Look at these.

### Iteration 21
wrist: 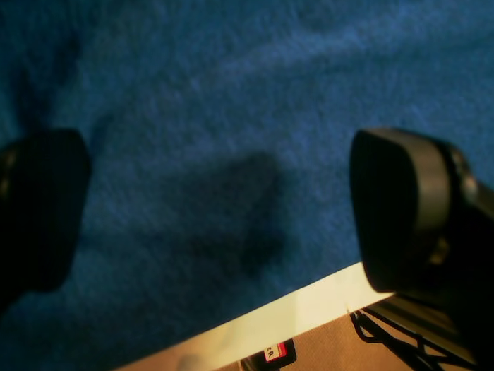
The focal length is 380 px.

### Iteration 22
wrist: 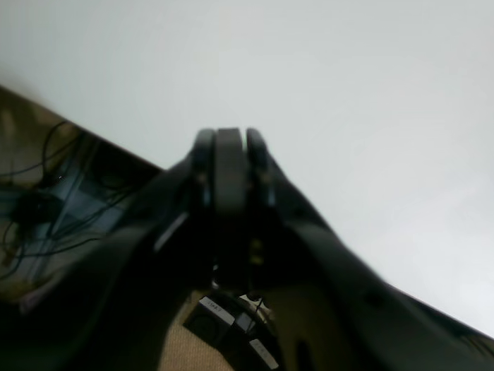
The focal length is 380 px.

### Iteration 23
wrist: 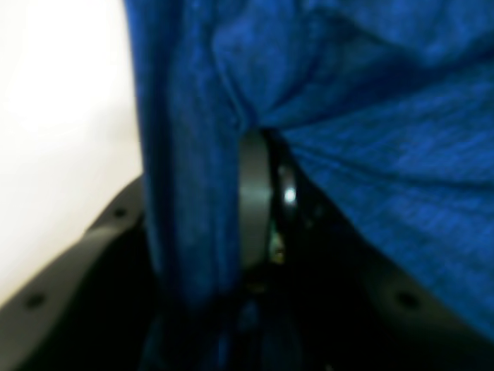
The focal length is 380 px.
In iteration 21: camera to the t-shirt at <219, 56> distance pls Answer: The t-shirt at <219, 56> sits about 4.7 inches away.
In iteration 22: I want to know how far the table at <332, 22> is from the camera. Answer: 8.6 inches.
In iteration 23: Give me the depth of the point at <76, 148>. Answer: The point at <76, 148> sits about 4.5 inches away.
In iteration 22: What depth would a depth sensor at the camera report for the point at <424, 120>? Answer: The camera is 8.5 inches from the point at <424, 120>.
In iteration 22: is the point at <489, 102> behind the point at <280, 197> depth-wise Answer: yes
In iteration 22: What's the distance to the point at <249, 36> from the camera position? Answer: It's 8.5 inches away.
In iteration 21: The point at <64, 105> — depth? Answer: Around 4.1 inches.
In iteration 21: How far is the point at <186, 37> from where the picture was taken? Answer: Depth: 4.5 inches.
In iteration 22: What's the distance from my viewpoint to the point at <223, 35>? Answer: 8.5 inches or so.
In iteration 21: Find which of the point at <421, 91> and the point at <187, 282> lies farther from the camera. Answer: The point at <421, 91> is the farther one.
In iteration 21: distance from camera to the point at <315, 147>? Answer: Depth: 5.3 inches.
